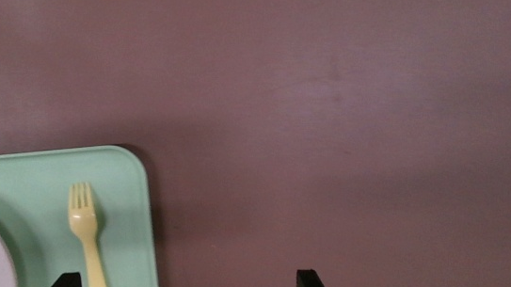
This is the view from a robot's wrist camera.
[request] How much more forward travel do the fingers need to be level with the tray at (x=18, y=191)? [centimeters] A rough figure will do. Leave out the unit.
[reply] 19
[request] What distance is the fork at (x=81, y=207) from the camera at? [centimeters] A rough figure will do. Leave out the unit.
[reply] 35
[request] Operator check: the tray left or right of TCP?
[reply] left
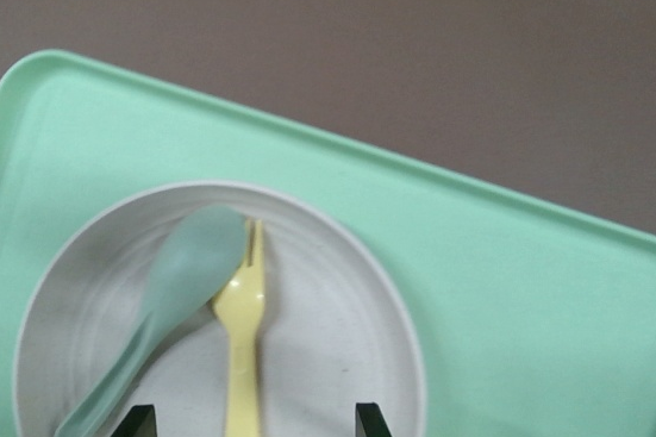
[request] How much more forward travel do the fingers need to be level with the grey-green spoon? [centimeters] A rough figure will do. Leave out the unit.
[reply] 6
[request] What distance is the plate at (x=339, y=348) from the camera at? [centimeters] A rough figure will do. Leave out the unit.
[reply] 23
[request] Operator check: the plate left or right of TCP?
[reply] right
